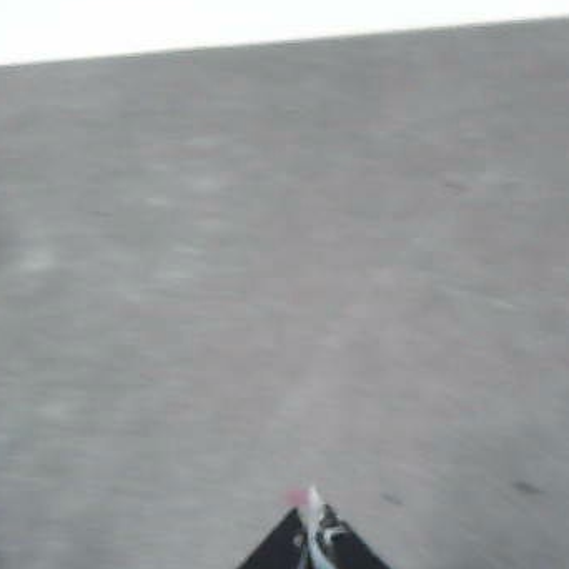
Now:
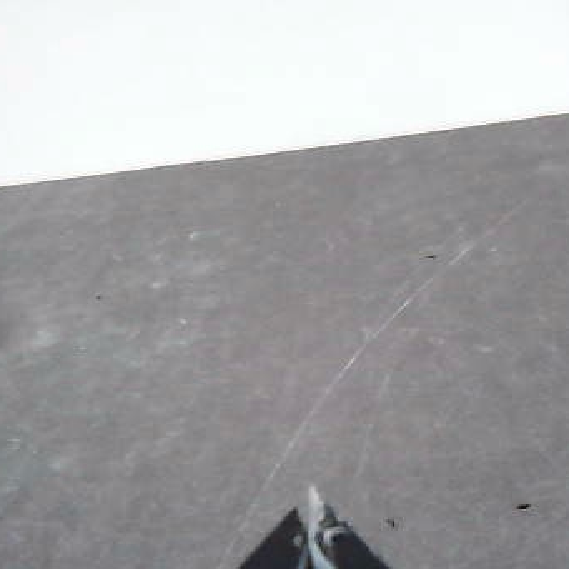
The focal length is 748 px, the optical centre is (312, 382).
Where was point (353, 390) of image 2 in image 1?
[359, 343]
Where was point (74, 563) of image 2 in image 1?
[66, 524]
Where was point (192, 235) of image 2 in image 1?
[198, 141]
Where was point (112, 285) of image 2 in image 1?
[110, 199]
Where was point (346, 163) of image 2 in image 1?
[367, 61]
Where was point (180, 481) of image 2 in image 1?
[176, 439]
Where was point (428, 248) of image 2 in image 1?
[450, 175]
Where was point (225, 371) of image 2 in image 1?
[227, 312]
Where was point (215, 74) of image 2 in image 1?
out of view
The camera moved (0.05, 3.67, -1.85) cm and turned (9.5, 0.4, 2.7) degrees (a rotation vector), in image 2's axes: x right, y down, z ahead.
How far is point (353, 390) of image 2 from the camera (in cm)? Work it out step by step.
Match in image 1: (359, 343)
Lens distortion: small
With the camera's turn undone = (359, 343) rotated by (-9.5, -0.4, -2.7) degrees = (355, 465)
Shift in y = 465 − 390 = 75 px
Pixels from centre = 465 − 382 = 83 px
Depth = (focal length × move down − pixels from centre × move ahead) / shift = (748 × 3.67 − 83 × (-1.85)) / 75 = (2745.16 − (-153.55)) / 75 = 2898.71 / 75 = 38.6 cm
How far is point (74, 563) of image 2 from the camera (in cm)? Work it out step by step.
Match in image 1: (66, 524)
Lens distortion: small
With the camera's turn undone = (66, 524) rotated by (-9.5, -0.4, -2.7) degrees = (58, 671)
Shift in y = 671 − 563 = 108 px
Pixels from centre = 671 − 382 = 289 px
Depth = (focal length × move down − pixels from centre × move ahead) / shift = (748 × 3.67 − 289 × (-1.85)) / 108 = (2745.16 − (-534.65)) / 108 = 3279.81 / 108 = 30.4 cm
